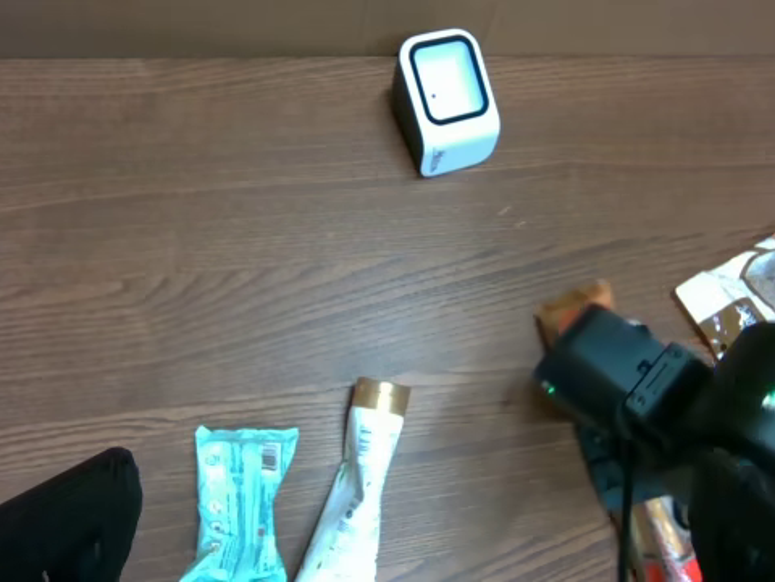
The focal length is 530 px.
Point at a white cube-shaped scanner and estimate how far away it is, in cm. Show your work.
Position in the image: (444, 107)
Edges: (424, 35), (461, 167)
Size in pixels = √((461 - 424)² + (167 - 35)²) = 137 px
Actual size ≈ 13.7 cm
Distance from the camera = focal length · actual size / size in pixels = 530 · 13.7 / 137 = 53.0 cm
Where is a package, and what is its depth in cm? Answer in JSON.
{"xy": [244, 458], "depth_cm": 43.9}
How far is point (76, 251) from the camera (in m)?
0.492
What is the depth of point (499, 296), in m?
0.553
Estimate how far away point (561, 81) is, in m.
0.658
